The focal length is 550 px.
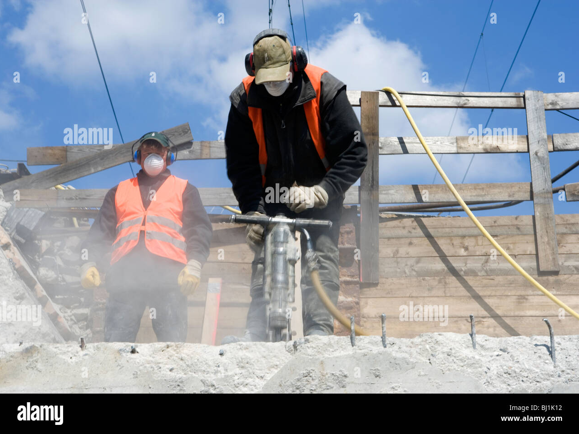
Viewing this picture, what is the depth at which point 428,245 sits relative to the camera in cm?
560

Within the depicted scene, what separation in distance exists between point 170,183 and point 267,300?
5.69 feet

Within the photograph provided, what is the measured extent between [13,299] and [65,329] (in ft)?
2.16

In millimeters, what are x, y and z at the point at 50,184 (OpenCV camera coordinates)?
(-2806, -386, 6423)

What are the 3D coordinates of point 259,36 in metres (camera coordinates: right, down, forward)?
(-0.18, -1.10, 3.32)

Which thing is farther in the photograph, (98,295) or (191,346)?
(98,295)

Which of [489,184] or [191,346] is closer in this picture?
[191,346]

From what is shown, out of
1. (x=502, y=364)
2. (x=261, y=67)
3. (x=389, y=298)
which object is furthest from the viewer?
(x=389, y=298)

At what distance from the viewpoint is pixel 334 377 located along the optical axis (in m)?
2.47

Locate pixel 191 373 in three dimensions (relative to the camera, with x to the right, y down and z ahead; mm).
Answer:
(-457, 731, 2551)

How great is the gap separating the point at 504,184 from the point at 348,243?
1.74 metres

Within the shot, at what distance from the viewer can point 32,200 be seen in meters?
6.34

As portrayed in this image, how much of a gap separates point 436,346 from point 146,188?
266 centimetres

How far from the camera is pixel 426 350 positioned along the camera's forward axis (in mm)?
2549

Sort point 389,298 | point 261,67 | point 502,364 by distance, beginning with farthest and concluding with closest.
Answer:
point 389,298, point 261,67, point 502,364

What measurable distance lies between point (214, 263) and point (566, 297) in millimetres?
3544

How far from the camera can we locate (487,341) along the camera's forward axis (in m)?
2.61

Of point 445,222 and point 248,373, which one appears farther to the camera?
point 445,222

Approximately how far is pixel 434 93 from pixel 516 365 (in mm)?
3936

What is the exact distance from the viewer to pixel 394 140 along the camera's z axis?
5.76 metres

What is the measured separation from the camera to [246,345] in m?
2.63

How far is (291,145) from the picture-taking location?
11.4ft

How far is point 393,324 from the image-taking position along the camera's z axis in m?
5.25
